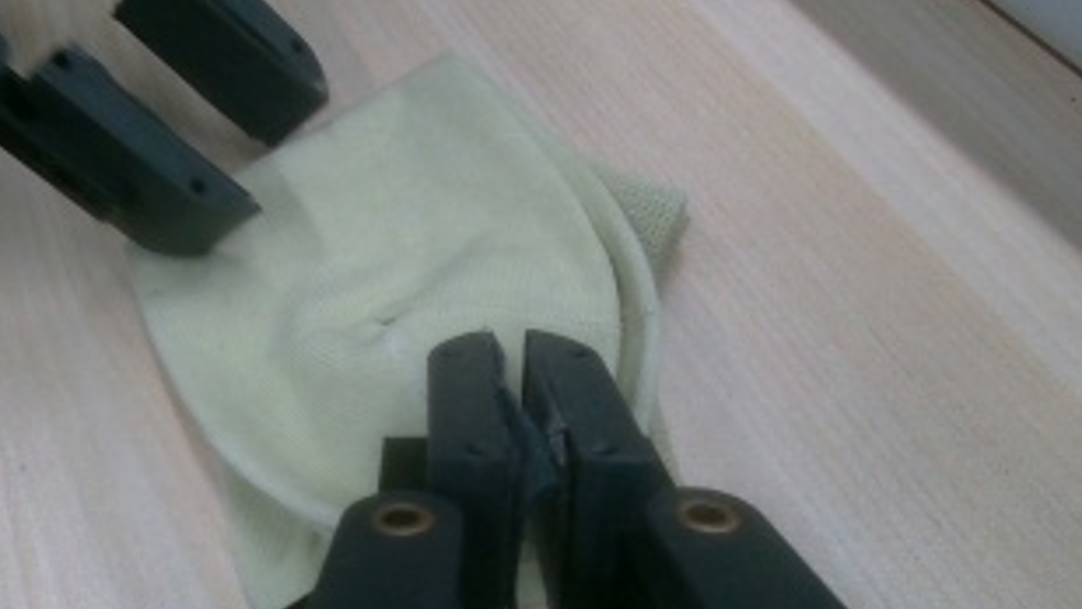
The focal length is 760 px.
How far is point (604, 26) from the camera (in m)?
0.17
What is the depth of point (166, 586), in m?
0.13
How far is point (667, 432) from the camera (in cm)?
13.1
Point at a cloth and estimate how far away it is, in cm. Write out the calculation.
Location: (446, 229)
Edges: (194, 415), (656, 188)
Size in the image = √((656 - 194)² + (415 - 188)²) = 515 px
Physical size ≈ 9.2 cm
Depth = focal length × physical size / size in the image = 760 × 9.2 / 515 = 13.6 cm
